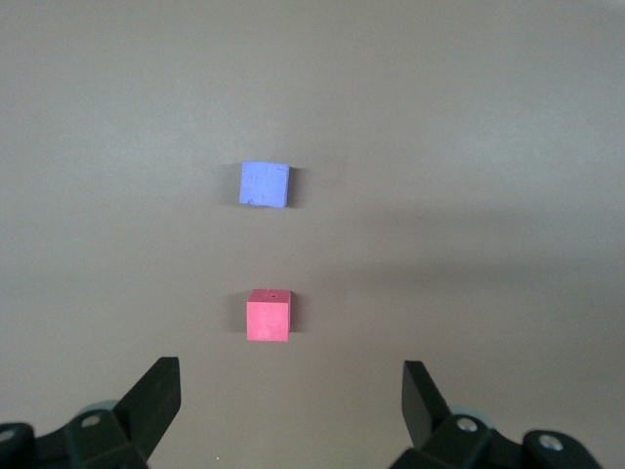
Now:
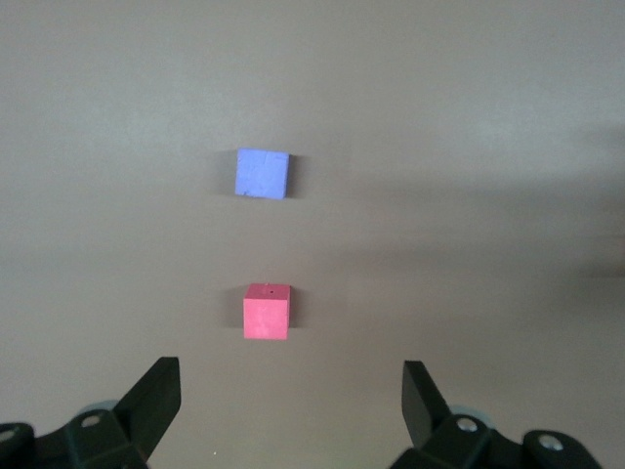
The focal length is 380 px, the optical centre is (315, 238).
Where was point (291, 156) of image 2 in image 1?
[291, 168]
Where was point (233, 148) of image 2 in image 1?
[238, 161]
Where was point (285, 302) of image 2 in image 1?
[286, 305]
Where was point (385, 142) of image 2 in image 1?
[379, 154]
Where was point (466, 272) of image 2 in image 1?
[458, 277]
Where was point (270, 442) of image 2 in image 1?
[271, 447]
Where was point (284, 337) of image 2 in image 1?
[285, 339]
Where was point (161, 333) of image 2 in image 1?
[167, 338]
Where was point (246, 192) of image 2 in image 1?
[250, 201]
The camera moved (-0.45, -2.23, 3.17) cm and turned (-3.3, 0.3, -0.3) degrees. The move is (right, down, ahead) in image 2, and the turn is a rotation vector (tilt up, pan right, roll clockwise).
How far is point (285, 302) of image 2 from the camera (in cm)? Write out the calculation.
Match in image 1: (286, 305)
Lens distortion: small
Without the rotation = (286, 305) rotated by (3.3, -0.3, 0.3) degrees = (284, 283)
Parallax in y = 283 - 302 = -19 px
Pixels from centre = 283 - 238 = 45 px
Depth = (focal length × move down - pixels from centre × move ahead) / parallax = (380 × (-2.23) - 45 × 3.17) / (-19) = (-847.4 - 142.65) / (-19) = -990.05 / (-19) = 52.1 cm
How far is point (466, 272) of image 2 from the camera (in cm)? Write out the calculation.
Match in image 1: (458, 277)
Lens distortion: small
Without the rotation = (458, 277) rotated by (3.3, -0.3, 0.3) degrees = (455, 256)
Parallax in y = 256 - 272 = -16 px
Pixels from centre = 256 - 238 = 18 px
Depth = (focal length × move down - pixels from centre × move ahead) / parallax = (380 × (-2.23) - 18 × 3.17) / (-16) = (-847.4 - 57.06) / (-16) = -904.46 / (-16) = 56.5 cm
